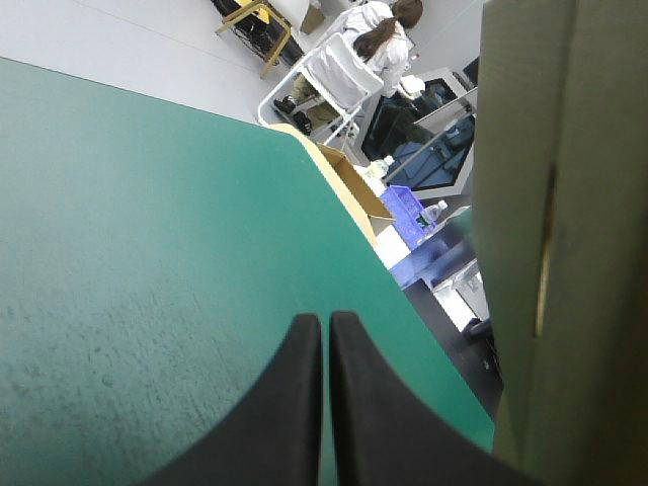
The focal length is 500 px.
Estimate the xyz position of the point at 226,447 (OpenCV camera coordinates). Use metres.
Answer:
(-0.012, 0.030, 0.067)

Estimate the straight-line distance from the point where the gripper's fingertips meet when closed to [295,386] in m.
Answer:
0.037

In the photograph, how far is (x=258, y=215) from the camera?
2.174 feet

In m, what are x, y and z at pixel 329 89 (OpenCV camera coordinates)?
(0.069, -0.930, 3.621)

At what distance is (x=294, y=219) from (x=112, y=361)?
0.401 meters

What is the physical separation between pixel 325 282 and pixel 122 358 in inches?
13.57

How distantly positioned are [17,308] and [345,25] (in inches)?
142.30

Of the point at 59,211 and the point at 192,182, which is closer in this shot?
the point at 59,211

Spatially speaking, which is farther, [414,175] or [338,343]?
[414,175]

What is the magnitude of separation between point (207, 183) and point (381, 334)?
0.318 m

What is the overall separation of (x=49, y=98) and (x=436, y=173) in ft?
11.816

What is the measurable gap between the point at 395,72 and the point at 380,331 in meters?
3.373

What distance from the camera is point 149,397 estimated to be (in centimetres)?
36.7

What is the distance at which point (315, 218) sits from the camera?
2.609 ft

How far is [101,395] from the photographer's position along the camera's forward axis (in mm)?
343

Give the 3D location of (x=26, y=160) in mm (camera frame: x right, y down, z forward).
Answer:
(-249, -49, 430)

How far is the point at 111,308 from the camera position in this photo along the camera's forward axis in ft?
1.294

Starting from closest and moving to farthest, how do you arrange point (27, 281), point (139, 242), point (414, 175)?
point (27, 281)
point (139, 242)
point (414, 175)

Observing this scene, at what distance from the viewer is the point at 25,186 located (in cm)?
41.1

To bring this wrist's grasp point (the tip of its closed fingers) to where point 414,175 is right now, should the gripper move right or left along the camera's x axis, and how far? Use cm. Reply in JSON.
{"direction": "right", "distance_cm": 74.8}

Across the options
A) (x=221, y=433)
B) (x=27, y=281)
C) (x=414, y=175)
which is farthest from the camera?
(x=414, y=175)

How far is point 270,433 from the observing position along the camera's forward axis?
0.229ft

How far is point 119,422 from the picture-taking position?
1.113ft

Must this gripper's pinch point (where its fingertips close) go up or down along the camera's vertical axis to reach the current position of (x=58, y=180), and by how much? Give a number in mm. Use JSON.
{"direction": "up", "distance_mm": 64}

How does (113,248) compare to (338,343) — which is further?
(113,248)

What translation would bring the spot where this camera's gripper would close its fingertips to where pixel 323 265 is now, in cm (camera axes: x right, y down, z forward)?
(0.3, 3.6, 59.0)

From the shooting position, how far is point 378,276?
83.3cm
